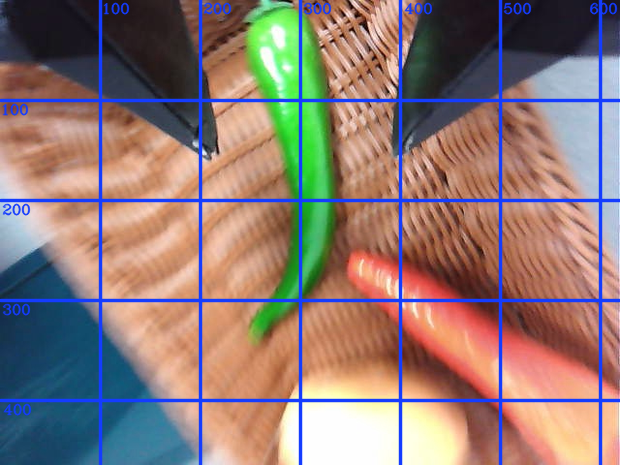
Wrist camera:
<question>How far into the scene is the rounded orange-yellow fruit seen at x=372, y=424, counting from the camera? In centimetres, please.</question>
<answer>20.4 centimetres.</answer>
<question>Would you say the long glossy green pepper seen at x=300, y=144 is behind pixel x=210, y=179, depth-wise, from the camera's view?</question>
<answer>No.</answer>
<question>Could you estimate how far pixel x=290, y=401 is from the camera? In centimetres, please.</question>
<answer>23.5 centimetres.</answer>
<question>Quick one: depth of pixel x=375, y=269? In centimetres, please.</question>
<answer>22.4 centimetres.</answer>
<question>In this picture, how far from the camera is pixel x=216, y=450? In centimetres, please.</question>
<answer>21.7 centimetres.</answer>
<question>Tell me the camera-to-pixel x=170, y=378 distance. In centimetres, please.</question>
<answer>20.7 centimetres.</answer>
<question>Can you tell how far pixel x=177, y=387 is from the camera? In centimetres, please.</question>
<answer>20.8 centimetres.</answer>
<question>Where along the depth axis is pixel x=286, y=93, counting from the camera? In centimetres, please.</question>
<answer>19.1 centimetres.</answer>
